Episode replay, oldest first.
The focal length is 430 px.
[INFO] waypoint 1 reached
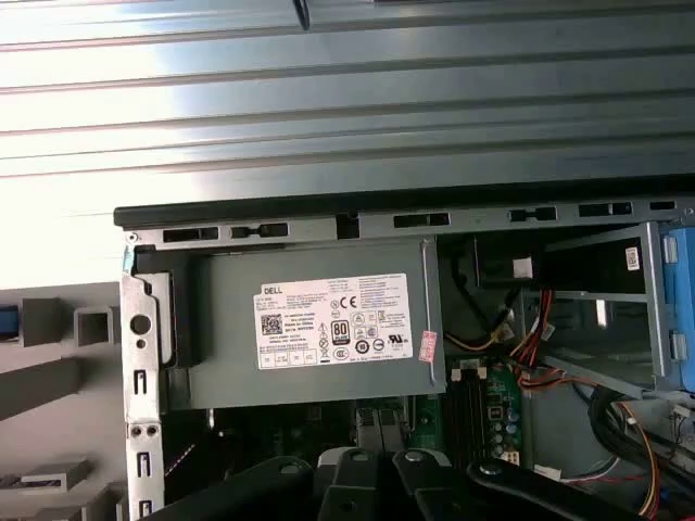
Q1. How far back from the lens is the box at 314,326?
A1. 21.5 centimetres

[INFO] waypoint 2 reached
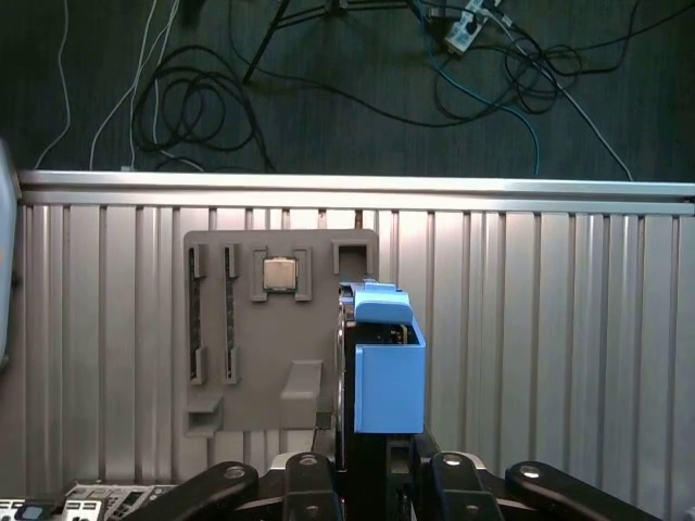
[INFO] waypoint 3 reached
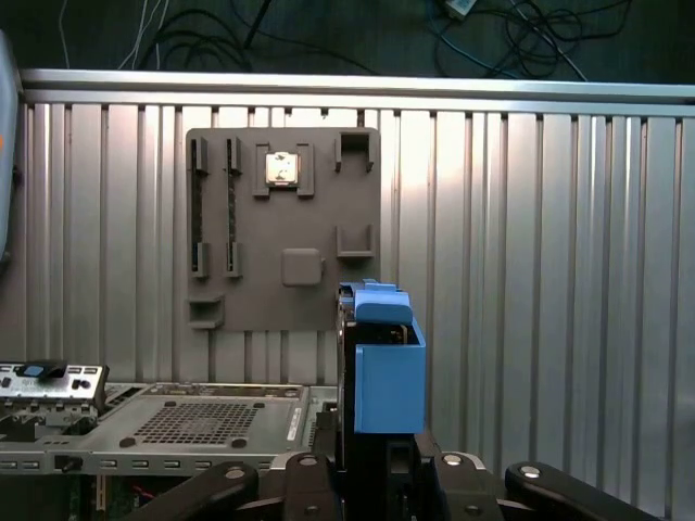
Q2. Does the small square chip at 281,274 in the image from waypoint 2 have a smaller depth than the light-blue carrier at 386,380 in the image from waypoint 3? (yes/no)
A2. No

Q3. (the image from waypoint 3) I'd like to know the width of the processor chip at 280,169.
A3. 3.3 centimetres

